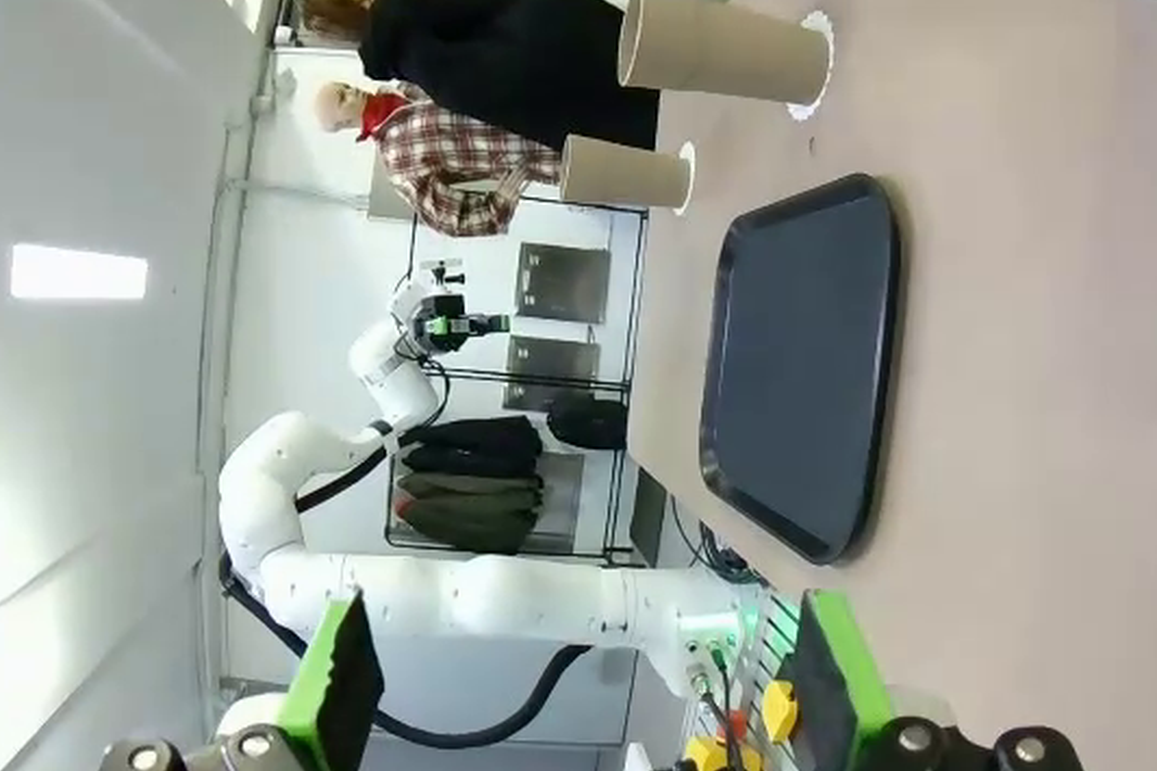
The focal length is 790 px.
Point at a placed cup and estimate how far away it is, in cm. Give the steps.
Location: (600, 172)
Endpoints: (625, 202), (630, 148)
Span in pixels = sqrt((630 - 625)**2 + (202 - 148)**2) = 54 px
Physical span ~ 6.9 cm
Distance = focal length * physical span / span in pixels = 790 * 6.9 / 54 = 100.9 cm
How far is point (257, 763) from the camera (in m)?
0.09
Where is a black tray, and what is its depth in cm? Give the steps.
Location: (799, 370)
Endpoints: (778, 534), (820, 187)
Span in pixels = sqrt((820 - 778)**2 + (534 - 187)**2) = 350 px
Physical span ~ 26.3 cm
Distance = focal length * physical span / span in pixels = 790 * 26.3 / 350 = 59.4 cm
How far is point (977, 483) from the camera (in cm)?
36.1
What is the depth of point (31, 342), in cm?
231.3
